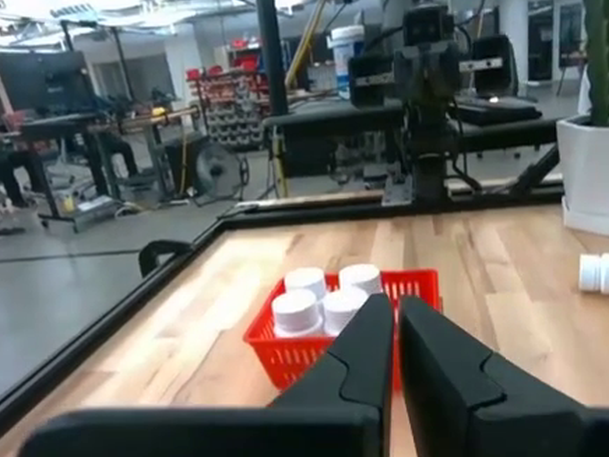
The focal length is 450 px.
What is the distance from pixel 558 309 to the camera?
15.50 inches

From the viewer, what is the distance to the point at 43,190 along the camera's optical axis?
3609mm

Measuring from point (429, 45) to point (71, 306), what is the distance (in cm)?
236.2

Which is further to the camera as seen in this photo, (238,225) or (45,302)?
(45,302)

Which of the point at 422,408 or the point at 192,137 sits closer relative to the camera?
the point at 422,408

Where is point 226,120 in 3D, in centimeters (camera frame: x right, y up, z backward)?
(-60.3, 85.3, -368.7)

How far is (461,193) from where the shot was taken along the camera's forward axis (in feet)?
2.226

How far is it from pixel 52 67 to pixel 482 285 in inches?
149.27

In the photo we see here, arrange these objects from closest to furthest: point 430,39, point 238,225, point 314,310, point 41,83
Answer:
point 314,310
point 430,39
point 238,225
point 41,83

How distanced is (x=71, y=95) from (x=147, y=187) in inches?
34.02

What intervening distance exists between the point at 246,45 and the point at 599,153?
365.6 centimetres

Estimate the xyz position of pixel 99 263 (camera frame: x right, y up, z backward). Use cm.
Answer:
(-121.7, -21.1, -284.9)

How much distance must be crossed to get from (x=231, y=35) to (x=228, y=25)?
7.8 cm

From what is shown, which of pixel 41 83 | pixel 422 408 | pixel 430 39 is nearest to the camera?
pixel 422 408

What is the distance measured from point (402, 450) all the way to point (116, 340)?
0.329 metres

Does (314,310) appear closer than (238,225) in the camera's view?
Yes

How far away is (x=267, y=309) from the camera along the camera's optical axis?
1.247 feet

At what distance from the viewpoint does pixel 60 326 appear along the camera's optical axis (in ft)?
7.241

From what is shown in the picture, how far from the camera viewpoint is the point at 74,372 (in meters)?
0.449

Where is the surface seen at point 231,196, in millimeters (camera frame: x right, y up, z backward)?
(-552, 246, -3566)

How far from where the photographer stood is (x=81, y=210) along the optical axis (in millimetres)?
3611

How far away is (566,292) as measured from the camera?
41.8cm

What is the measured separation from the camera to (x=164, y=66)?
3.988m
